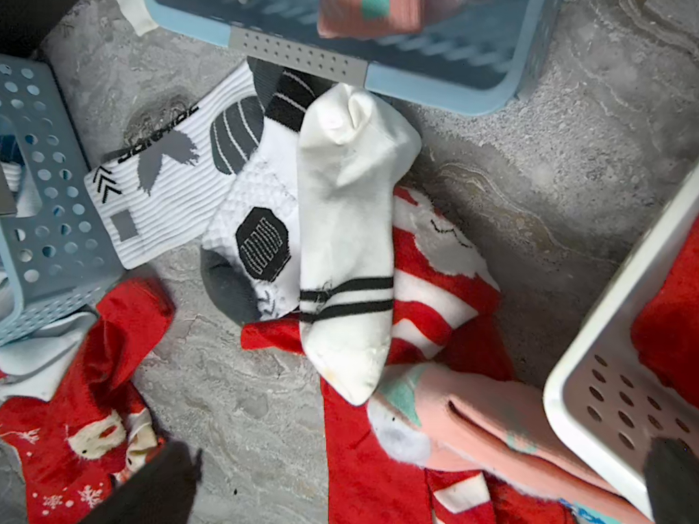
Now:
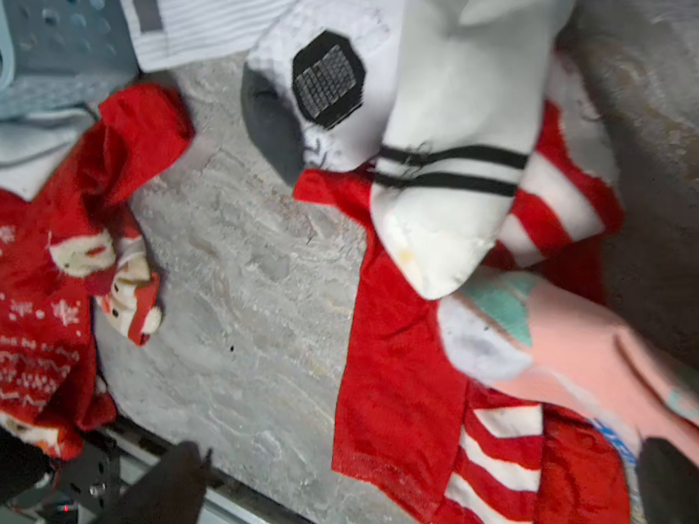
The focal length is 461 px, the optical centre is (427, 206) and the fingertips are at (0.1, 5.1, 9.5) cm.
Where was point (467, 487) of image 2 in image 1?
out of view
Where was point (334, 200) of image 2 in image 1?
[272, 343]
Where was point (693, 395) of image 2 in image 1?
[526, 433]
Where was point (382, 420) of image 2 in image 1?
out of view
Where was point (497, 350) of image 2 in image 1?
[404, 435]
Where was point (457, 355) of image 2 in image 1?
[387, 447]
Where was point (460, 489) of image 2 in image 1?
out of view
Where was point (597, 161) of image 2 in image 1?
[458, 261]
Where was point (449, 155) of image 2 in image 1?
[338, 290]
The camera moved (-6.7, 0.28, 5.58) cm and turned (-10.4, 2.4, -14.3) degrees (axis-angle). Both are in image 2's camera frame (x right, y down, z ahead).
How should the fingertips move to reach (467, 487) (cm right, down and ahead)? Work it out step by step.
Same point in image 1: out of view, so can't triangulate
Depth ~ 26.4 cm
Right of the camera ~ 2.3 cm
Down from the camera ~ 15.1 cm
From the fingertips = (right, down, depth) - fingertips = (2.3, 15.1, 26.4) - (0.1, 5.1, 9.5) = (2.2, 10.0, 16.9) cm
Between the fingers? no
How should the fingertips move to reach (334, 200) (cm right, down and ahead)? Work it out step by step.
Same point in image 1: (272, 343)
Lens distortion: small
Corrected for the turn = (272, 343) rotated by (10.4, -2.4, 14.3) degrees = (237, 214)
Parallax in x = 237 - 334 = -97 px
Pixels from centre = 237 - 427 = -190 px
Depth = (focal length * move right - pixels from centre * move ahead) / parallax = (461 * (-6.7) - (-190) * 5.58) / (-97) = (-3088.7 - (-1060.2)) / (-97) = -2028.5 / (-97) = 20.9 cm
Right of the camera = (x - centre x) * depth / focal length = (334 - 427) * 20.9 / 461 = -4.2 cm
Down from the camera = (y - centre y) * depth / focal length = (200 - 206) * 20.9 / 461 = -0.3 cm
From the fingertips = (right, down, depth) - fingertips = (-4.2, -0.3, 20.9) - (0.1, 5.1, 9.5) = (-4.3, -5.4, 11.4) cm
Between the fingers? no
